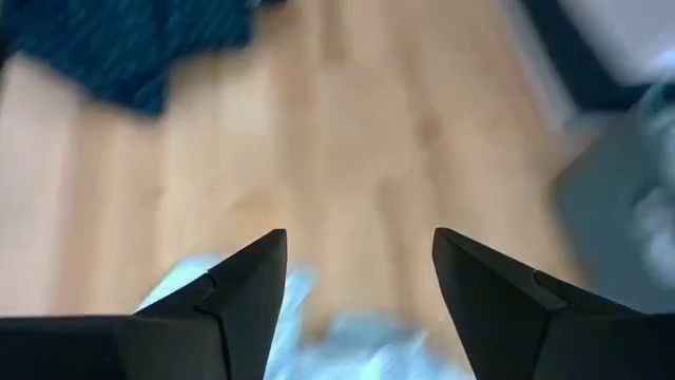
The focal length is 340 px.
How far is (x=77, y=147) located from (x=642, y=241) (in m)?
0.437

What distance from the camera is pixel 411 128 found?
12.98 inches

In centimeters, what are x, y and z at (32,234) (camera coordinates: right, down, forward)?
(-22.8, 3.5, 25.7)

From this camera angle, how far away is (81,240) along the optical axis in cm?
25.9

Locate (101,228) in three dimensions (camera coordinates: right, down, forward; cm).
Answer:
(-18.1, 3.1, 26.4)

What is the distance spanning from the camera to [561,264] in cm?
30.2

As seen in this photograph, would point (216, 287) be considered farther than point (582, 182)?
No

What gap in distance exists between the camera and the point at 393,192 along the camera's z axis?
0.306 metres

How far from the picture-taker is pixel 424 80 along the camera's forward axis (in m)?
0.354

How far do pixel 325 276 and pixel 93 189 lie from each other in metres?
0.199

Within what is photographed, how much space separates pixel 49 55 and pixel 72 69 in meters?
0.030

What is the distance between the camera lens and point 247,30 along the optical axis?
32.3 cm

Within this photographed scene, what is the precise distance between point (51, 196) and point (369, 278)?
0.261 meters

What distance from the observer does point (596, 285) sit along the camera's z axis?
0.286 metres

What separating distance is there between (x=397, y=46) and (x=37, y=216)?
1.176 feet

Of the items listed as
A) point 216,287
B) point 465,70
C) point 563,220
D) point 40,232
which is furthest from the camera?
point 465,70

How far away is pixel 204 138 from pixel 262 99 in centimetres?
6.5

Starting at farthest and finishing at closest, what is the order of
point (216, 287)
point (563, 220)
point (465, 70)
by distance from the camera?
point (465, 70), point (563, 220), point (216, 287)

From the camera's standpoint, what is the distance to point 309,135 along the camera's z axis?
0.315 metres

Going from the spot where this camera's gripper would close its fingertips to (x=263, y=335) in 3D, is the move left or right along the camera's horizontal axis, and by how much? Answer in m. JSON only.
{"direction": "left", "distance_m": 0.028}

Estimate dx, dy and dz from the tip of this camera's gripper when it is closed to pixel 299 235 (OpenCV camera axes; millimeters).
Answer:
(-40, 20, 172)

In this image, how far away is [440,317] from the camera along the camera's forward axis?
275 millimetres

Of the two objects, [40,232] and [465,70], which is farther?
[465,70]

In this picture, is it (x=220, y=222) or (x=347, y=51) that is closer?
(x=220, y=222)

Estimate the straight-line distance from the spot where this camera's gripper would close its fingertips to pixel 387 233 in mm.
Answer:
189

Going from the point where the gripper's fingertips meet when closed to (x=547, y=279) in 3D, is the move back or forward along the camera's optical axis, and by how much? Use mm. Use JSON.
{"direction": "back", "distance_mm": 40}

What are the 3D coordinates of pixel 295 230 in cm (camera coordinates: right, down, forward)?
(-3.2, 3.4, 28.2)
